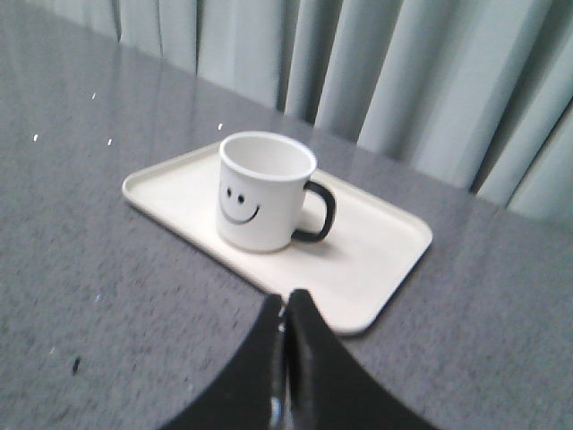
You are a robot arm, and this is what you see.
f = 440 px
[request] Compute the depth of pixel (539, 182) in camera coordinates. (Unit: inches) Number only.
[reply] 22.9
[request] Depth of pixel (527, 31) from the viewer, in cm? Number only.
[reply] 53.0
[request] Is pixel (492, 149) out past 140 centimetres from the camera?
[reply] no
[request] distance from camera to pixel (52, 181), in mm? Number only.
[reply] 482
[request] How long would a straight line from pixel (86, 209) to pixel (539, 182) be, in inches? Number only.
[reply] 21.7
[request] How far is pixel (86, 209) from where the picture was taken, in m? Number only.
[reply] 0.450
